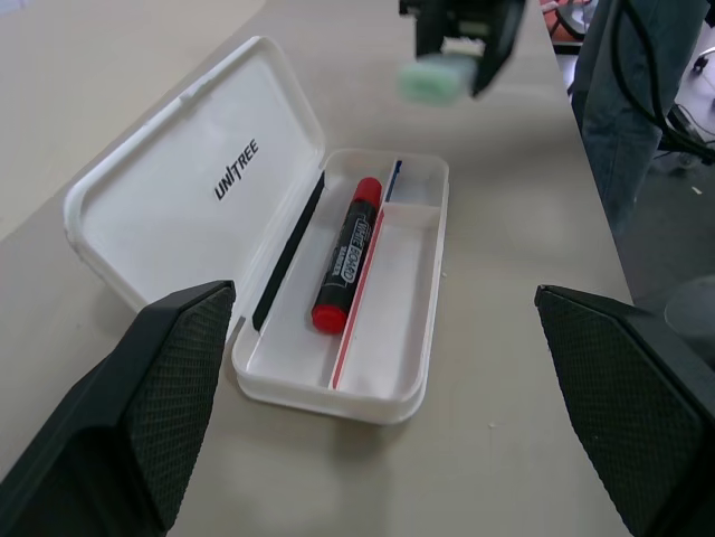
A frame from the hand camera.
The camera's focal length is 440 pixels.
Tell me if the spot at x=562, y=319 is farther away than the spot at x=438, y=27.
nope

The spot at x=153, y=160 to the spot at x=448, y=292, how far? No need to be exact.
16 cm

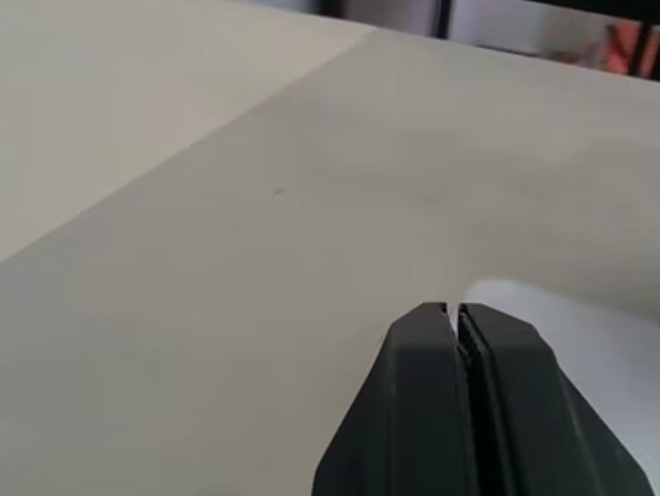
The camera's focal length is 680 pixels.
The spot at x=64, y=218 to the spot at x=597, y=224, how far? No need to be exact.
28 cm

